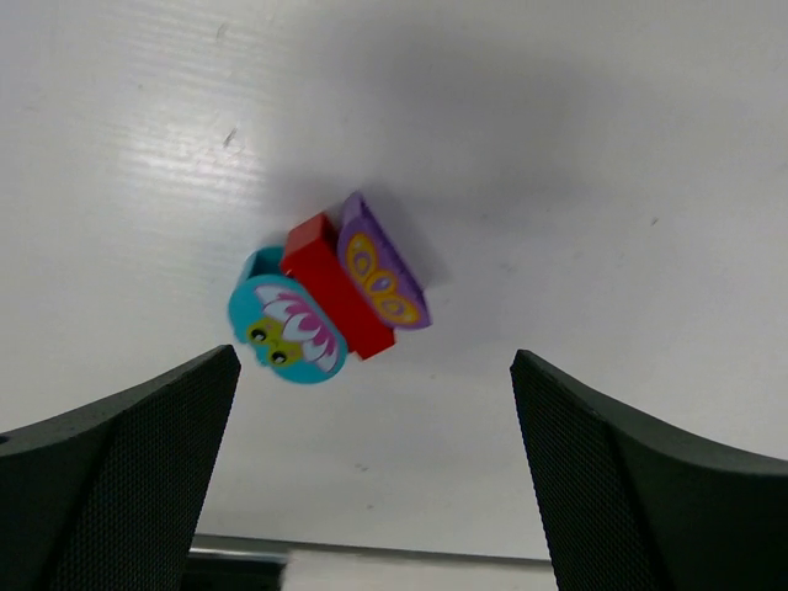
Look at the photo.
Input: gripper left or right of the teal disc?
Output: Right.
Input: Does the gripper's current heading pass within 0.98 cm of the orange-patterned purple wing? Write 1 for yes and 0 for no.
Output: 0
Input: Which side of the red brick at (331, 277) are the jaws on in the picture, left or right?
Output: Right.
